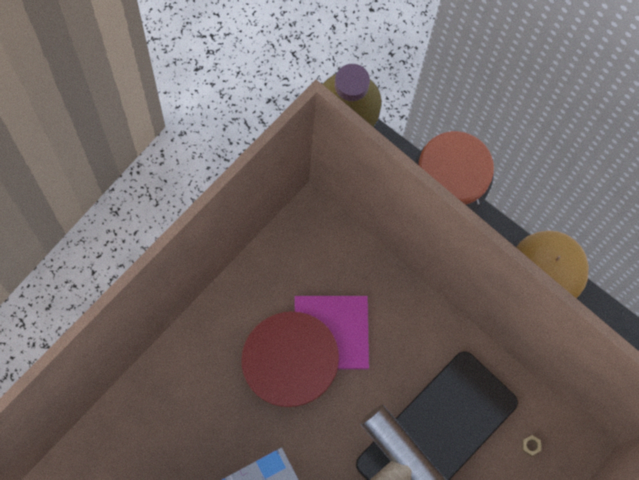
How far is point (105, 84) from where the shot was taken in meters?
1.560

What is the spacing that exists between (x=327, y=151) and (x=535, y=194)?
0.675 meters

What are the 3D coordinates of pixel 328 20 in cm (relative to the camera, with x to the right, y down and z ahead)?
(1.5, -34.7, 192.3)

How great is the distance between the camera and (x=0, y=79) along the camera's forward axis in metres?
1.311

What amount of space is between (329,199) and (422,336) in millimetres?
161

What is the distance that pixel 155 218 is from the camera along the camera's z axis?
5.967ft

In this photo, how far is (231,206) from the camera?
3.341 feet

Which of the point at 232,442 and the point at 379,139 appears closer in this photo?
the point at 379,139

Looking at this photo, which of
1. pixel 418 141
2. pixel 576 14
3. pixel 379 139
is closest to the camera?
pixel 379 139

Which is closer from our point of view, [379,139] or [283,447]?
[379,139]

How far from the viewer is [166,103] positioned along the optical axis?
1.872 meters

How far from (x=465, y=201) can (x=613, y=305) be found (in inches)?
8.18

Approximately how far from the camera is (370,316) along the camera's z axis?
1153mm

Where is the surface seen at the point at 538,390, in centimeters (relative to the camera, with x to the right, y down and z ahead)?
(20.6, 14.1, 113.9)

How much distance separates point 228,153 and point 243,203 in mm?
819

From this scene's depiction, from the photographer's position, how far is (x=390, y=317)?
1.154 meters

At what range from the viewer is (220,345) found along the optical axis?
114.0cm

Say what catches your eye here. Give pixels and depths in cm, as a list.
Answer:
- coaster [290, 359]: 112.4 cm
